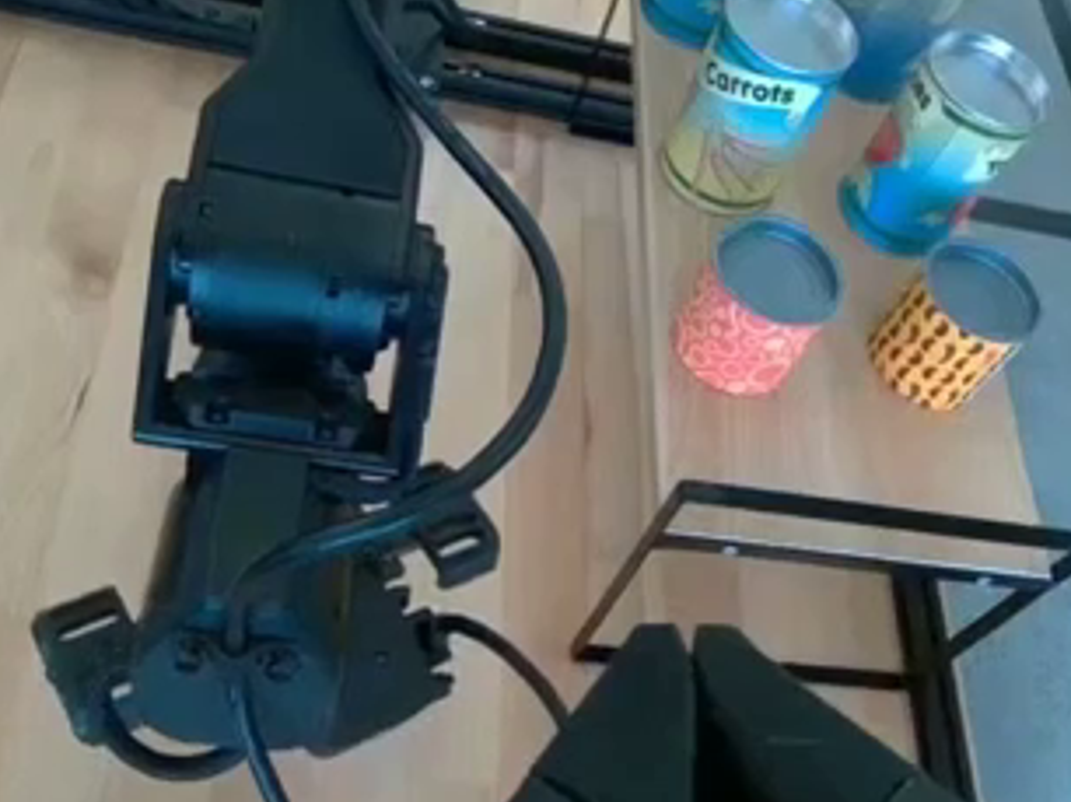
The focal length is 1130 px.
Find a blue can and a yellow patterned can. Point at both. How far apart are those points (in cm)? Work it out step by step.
Blue can: pixel (964, 117), depth ≈ 54.9 cm
Yellow patterned can: pixel (957, 327), depth ≈ 53.1 cm
Difference in the image plane ≈ 10.6 cm
Depth difference = 54.9 - 53.1 = 1.8 cm
Total distance = sqrt(difference in the image plane^2 + depth difference^2) = sqrt(10.6^2 + 1.8^2) = 10.8 cm
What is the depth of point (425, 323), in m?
0.330
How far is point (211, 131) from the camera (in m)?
0.310
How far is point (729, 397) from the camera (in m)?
0.543
